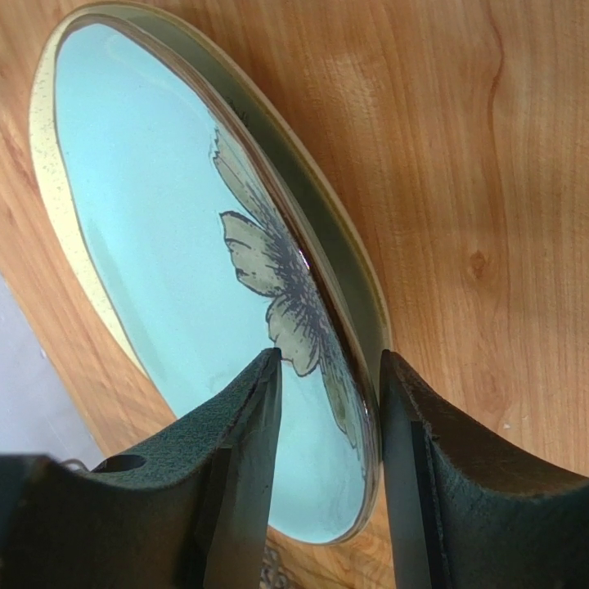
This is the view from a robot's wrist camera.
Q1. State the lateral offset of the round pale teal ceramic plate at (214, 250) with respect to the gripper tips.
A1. left 4.5 centimetres

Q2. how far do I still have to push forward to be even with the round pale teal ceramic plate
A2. 6.3 centimetres

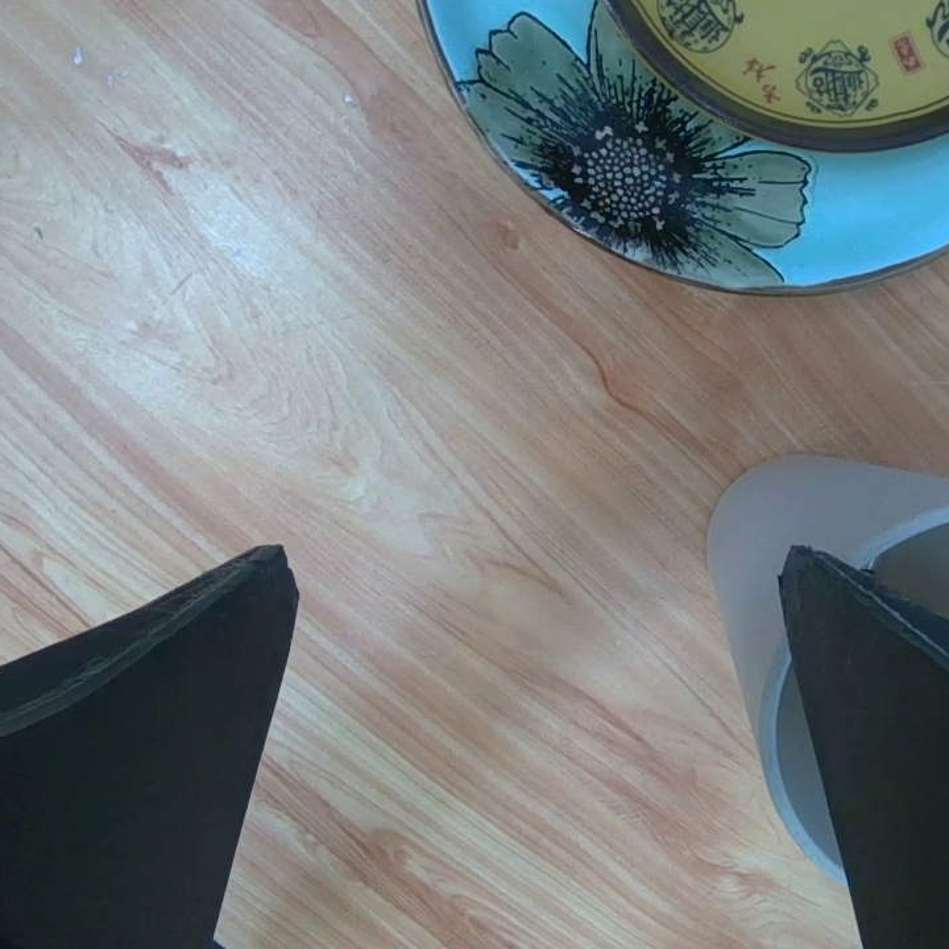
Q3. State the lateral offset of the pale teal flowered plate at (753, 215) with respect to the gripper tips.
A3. right 6.0 centimetres

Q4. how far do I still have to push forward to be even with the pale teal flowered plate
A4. 12.6 centimetres

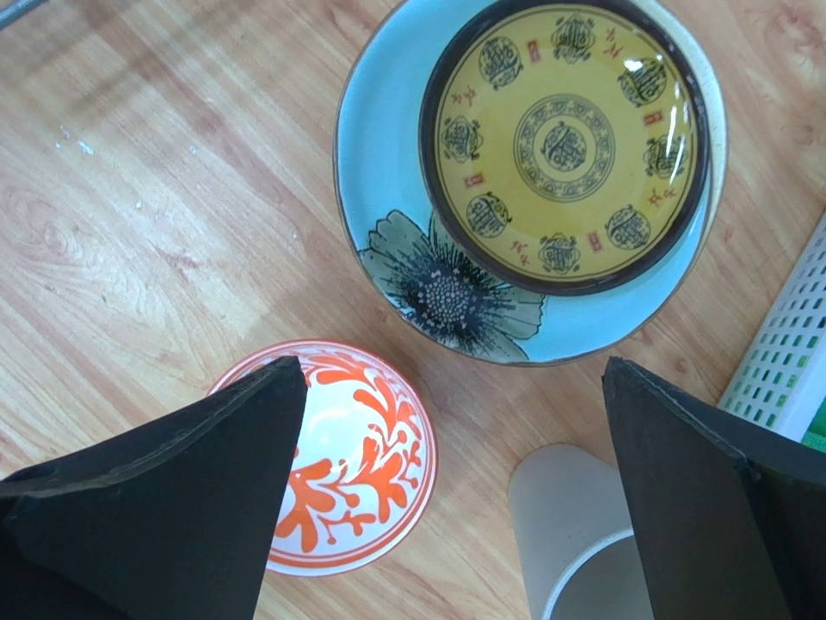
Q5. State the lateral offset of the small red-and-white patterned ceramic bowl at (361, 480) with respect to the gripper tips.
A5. left 5.1 centimetres

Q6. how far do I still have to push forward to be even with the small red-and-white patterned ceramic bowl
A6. 3.7 centimetres

